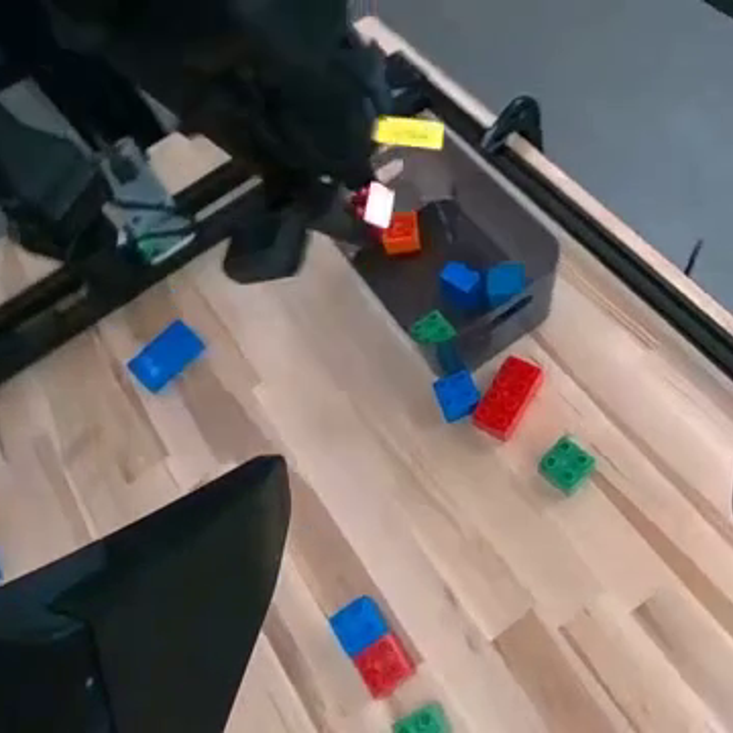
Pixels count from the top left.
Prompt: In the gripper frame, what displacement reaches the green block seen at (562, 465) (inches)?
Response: right 2.7, down 7.4, forward 13.7

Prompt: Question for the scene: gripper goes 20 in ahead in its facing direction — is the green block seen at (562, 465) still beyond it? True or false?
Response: false

